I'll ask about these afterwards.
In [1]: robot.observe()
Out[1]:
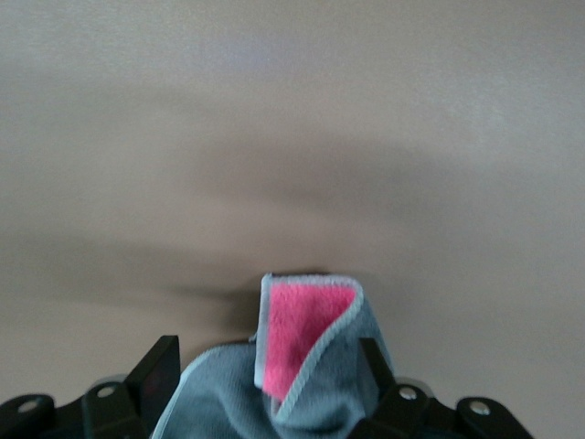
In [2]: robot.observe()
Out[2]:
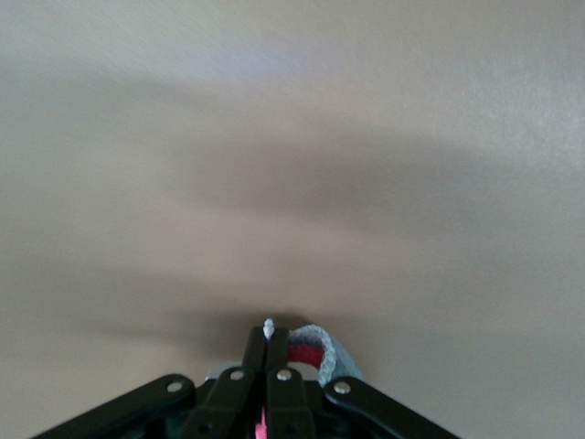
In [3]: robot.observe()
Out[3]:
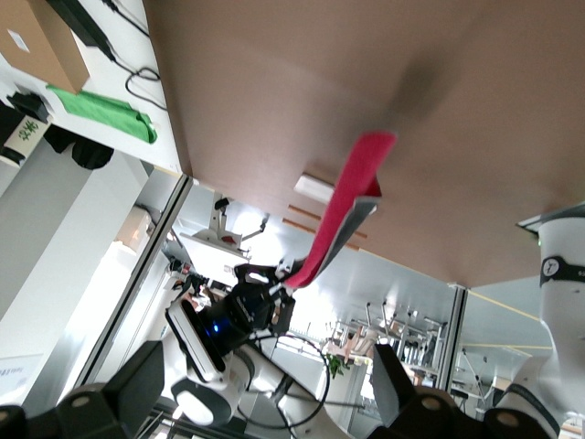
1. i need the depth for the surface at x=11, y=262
2249 millimetres.
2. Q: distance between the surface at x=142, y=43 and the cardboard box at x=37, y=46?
262 millimetres.
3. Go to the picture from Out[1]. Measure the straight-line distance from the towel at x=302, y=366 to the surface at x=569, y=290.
193 millimetres.
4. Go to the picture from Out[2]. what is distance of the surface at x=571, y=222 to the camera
167 millimetres.
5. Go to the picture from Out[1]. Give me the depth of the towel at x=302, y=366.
182 millimetres.
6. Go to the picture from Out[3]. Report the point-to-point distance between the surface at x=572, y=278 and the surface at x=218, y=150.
943 millimetres.
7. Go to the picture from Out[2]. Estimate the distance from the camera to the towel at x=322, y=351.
162 millimetres.
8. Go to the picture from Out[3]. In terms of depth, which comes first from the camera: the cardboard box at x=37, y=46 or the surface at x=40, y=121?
The cardboard box at x=37, y=46.
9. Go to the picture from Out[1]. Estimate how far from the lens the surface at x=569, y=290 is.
238 millimetres.
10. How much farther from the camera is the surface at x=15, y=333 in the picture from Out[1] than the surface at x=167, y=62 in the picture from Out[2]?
68 millimetres.
